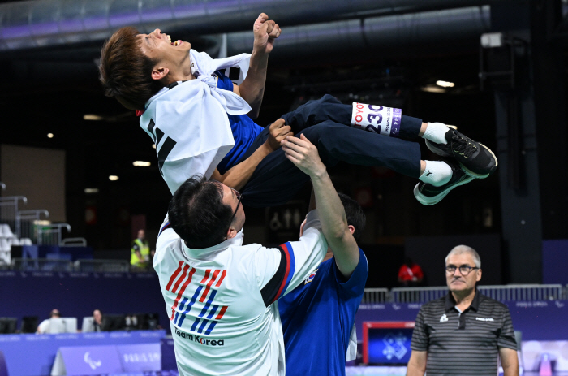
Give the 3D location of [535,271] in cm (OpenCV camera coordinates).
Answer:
(538, 179, 1452)

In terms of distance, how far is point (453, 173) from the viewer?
10.0 feet

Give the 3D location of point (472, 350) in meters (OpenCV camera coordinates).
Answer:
(1.35, 1.16, 4.85)

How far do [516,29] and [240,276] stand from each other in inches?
512

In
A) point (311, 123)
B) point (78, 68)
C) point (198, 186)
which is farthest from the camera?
point (78, 68)

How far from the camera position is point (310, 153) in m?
2.60

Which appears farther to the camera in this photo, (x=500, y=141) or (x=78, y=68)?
(x=78, y=68)

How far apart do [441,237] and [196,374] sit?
15753 millimetres

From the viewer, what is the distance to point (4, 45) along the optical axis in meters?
14.2

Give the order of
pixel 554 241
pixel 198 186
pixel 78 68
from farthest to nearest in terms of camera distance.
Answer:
pixel 78 68
pixel 554 241
pixel 198 186

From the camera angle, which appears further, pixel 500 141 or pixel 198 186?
pixel 500 141

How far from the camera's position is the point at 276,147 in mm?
2904

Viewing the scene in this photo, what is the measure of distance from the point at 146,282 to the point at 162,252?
1478cm

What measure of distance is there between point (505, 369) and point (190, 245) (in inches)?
121

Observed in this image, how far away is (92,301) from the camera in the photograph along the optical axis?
15.4 metres

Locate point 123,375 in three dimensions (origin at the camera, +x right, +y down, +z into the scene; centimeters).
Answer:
(-161, 189, 682)

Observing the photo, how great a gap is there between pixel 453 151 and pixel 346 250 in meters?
0.74

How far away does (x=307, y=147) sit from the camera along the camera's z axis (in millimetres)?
2613

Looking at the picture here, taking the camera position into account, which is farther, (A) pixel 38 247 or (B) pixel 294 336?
(A) pixel 38 247

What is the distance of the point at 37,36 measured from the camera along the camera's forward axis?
1368cm

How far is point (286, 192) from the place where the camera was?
3.08 metres

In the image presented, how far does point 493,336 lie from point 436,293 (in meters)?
8.39

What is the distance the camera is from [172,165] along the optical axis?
283cm
